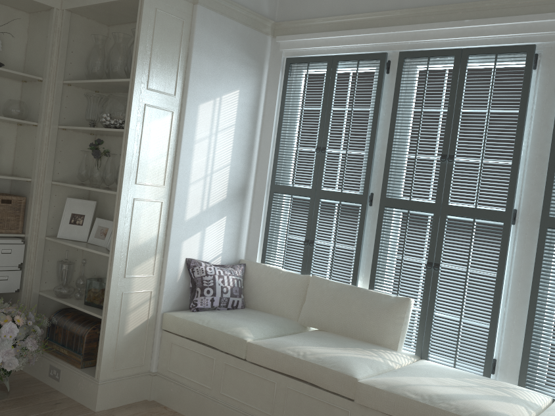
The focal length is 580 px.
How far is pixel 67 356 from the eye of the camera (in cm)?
398

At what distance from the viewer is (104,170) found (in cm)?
412

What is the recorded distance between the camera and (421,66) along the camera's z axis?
3808 millimetres

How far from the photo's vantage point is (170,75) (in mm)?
3868

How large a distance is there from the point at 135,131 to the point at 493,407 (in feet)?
8.45

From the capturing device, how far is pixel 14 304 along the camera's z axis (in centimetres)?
396

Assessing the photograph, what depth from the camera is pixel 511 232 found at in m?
3.40

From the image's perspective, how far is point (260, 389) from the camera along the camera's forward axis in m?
3.44

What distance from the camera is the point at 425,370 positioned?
3221mm

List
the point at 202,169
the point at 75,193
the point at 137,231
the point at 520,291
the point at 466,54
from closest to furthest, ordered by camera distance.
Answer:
the point at 520,291
the point at 466,54
the point at 137,231
the point at 202,169
the point at 75,193

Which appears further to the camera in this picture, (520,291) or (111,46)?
(111,46)

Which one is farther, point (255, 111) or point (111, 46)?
point (255, 111)

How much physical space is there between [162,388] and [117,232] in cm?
112

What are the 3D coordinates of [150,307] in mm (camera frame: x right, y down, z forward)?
(-857, 674, 3954)

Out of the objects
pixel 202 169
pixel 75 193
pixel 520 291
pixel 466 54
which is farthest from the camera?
pixel 75 193

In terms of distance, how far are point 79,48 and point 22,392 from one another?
2.46 meters

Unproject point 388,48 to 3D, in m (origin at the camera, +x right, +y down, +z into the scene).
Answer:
(0.75, -1.08, 3.91)

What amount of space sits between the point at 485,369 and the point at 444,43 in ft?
6.56

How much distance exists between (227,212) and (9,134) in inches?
69.0

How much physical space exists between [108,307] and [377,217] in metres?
1.82

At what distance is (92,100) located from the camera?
4.21m

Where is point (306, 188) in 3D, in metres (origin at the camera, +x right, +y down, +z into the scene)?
(0.21, -0.14, 4.23)
